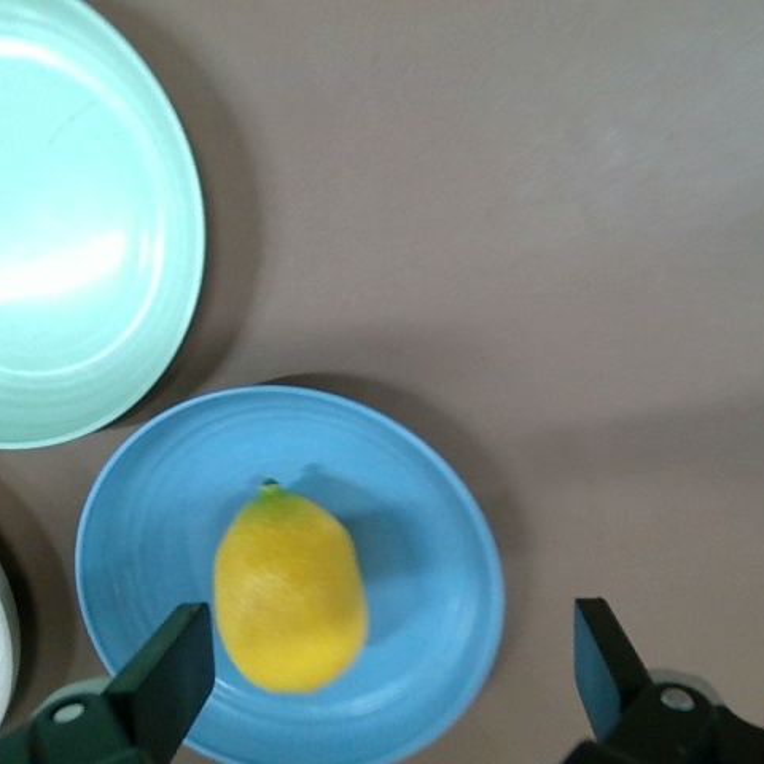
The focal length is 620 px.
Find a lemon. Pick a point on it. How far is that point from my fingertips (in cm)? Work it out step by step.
Where the fingertips would meet: at (394, 608), depth ≈ 16.4 cm
Lemon: at (288, 592), depth ≈ 23.5 cm
Ahead = object depth - fingertip depth = 23.5 - 16.4 = 7.1 cm
Right of the fingertips ≈ -4.5 cm
Down from the fingertips ≈ 2.0 cm
Total distance = sqrt(ahead^2 + right^2 + down^2) = sqrt(7.1^2 + (-4.5)^2 + 2.0^2) = 8.6 cm
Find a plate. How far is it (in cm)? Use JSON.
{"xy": [416, 527], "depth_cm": 27.6}
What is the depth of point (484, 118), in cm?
25.5
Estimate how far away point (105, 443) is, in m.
0.293
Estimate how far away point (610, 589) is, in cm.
29.3
